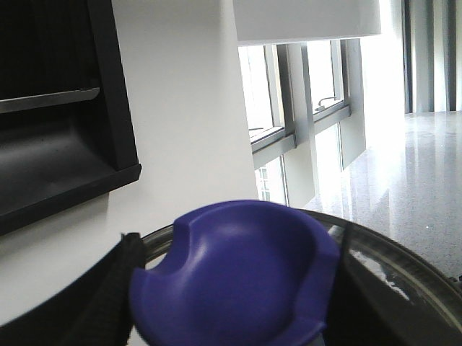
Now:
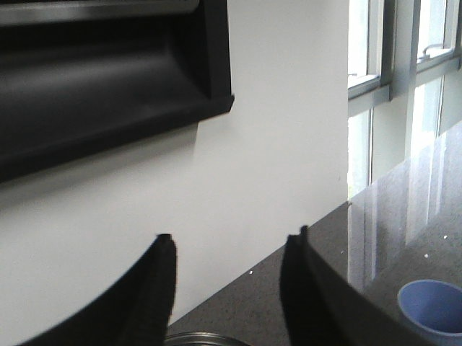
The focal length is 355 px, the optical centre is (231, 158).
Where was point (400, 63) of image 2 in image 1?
[299, 115]
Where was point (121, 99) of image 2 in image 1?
[26, 180]
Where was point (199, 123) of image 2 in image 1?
[110, 192]
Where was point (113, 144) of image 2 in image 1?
[19, 225]
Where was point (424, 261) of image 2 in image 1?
hidden
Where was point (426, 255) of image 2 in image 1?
hidden
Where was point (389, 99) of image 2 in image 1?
[295, 146]
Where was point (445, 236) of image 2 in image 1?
hidden
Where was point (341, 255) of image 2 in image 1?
hidden
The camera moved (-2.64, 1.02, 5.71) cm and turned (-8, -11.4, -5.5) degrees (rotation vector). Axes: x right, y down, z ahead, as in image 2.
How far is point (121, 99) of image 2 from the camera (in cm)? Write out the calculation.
Same point in image 1: (26, 180)
Lens distortion: small
Corrected for the turn = (26, 180) rotated by (8, 11.4, 5.5) degrees = (112, 116)
Disparity in y = 116 - 99 = 17 px
Pixels from centre = 116 - 158 = -42 px
Depth = (focal length × move down - pixels from centre × move ahead) / disparity = (355 × 1.02 - (-42) × 5.71) / 17 = (362.1 - (-239.82)) / 17 = 601.92 / 17 = 35.4 cm
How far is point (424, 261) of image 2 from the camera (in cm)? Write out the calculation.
Same point in image 1: hidden, so can't triangulate
Depth ≈ 61.1 cm
